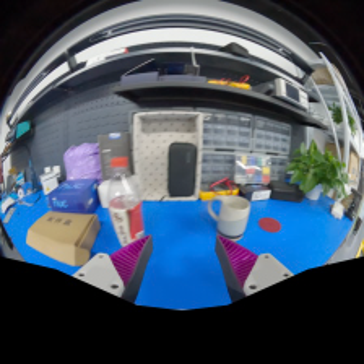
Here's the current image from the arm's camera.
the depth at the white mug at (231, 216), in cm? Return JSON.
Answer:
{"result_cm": 32.5}
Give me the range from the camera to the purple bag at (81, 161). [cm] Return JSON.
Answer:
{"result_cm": 50.8}
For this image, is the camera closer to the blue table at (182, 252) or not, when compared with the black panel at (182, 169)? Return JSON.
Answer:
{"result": true}
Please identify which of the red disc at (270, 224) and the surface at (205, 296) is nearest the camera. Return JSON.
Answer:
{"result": "surface at (205, 296)"}
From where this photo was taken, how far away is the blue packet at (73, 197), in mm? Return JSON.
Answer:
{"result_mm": 367}
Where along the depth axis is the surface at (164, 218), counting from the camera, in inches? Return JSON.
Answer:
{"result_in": 17.9}
